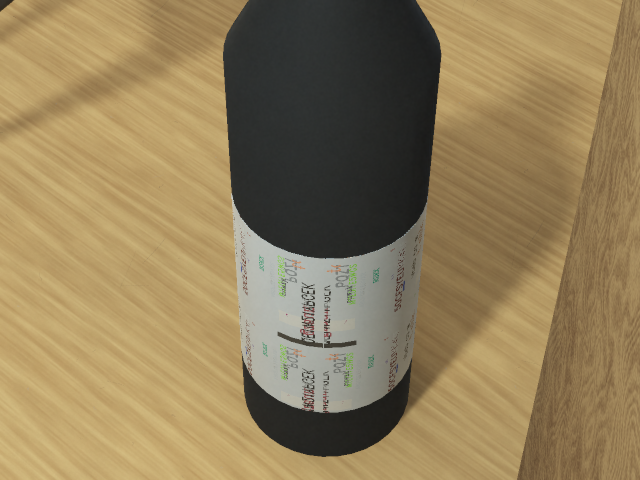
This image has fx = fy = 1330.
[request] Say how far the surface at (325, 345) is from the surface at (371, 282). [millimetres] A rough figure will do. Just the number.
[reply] 45
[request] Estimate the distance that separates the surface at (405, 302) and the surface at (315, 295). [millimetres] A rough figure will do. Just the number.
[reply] 52
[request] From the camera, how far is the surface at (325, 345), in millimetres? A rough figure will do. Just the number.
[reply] 609
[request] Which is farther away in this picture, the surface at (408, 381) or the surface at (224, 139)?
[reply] surface at (224, 139)
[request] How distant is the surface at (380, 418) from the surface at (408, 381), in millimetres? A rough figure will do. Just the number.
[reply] 27
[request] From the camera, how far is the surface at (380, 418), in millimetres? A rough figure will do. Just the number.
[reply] 670
